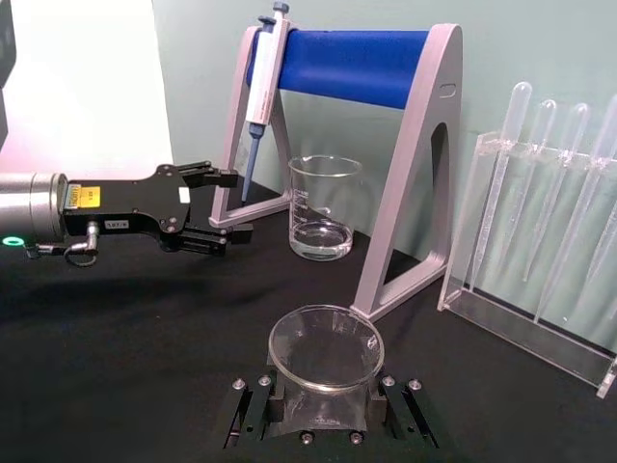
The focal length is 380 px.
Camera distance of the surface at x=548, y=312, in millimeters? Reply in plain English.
Relative to the camera, the surface at x=548, y=312 sits at a depth of 395mm.

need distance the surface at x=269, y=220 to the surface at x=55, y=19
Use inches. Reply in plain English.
Taking depth into account, the surface at x=269, y=220 and the surface at x=55, y=19 are 26.4in apart.

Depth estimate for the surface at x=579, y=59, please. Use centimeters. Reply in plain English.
Relative to the camera, the surface at x=579, y=59 sits at a depth of 32.1cm.

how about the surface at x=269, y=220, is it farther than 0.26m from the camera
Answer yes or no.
yes

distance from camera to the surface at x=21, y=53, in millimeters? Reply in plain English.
From the lens, the surface at x=21, y=53 is about 786mm away.

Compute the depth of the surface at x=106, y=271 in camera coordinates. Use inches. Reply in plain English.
The surface at x=106, y=271 sits 17.7in from the camera.

